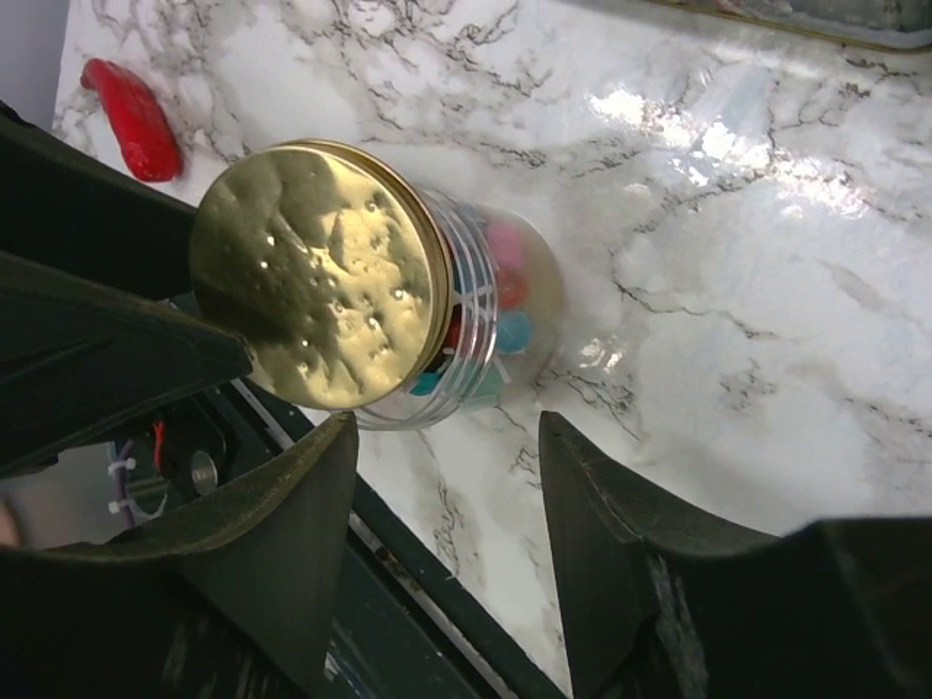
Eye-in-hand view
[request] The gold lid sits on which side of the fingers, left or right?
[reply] Left.
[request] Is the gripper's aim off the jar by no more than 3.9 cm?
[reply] Yes.
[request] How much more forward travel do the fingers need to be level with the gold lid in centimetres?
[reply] About 4.7 cm.
